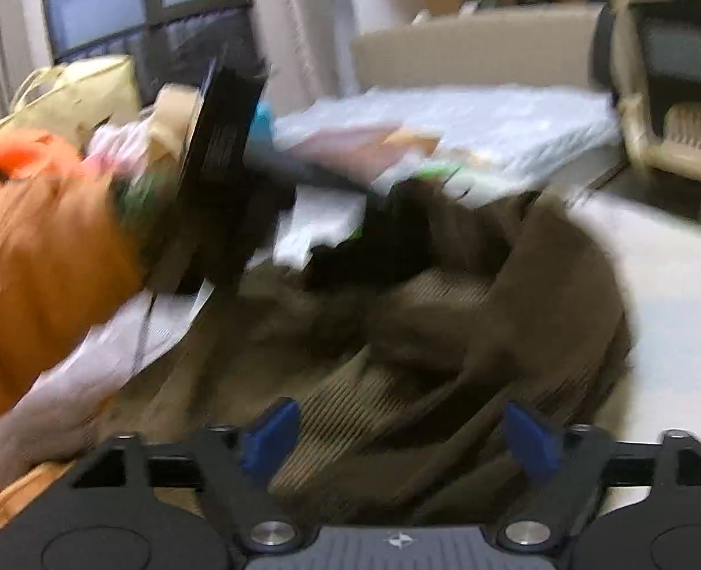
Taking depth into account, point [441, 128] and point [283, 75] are 221.2 cm apart.
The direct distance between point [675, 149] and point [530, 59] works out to 74.4 cm.
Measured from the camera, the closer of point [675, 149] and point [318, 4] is point [675, 149].
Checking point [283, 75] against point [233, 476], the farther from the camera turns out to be point [283, 75].
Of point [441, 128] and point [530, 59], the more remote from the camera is point [530, 59].
